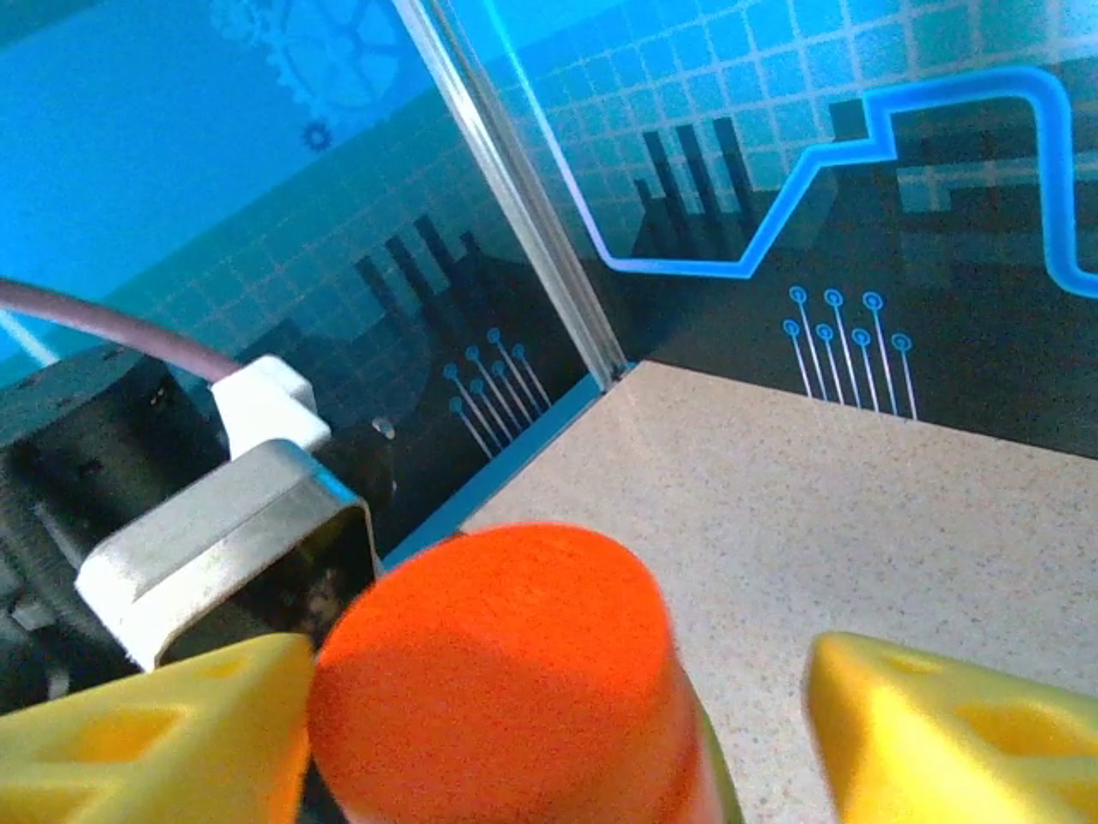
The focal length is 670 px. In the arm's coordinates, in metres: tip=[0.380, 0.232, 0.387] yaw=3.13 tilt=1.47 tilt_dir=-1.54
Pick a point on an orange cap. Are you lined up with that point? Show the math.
Orange cap: at (501, 682)
Where the gripper would land, going straight down: (561, 668)
Gap right in the image ≈ -0.002 m
Gap up in the image ≈ -0.009 m
Image right, in the arm's axes = (cos(yaw), sin(yaw)) = (cos(3.13), sin(3.13)) = (-1.000, 0.012)
Image up, in the arm's axes = (-sin(yaw), cos(yaw)) = (-0.012, -1.000)
Move = gap right × image right + gap up × image up = -0.002 × (-1.000, 0.012) + (-0.009) × (-0.012, -1.000) = (0.002, 0.009) m
Goal = tip + move = (0.380, 0.232) + (0.002, 0.009) = (0.382, 0.241) m
Distance to move = √(0.002² + 0.009²) = 0.009 m
Lined up (within 0.02 m)? 0.009 < 0.02, so yes
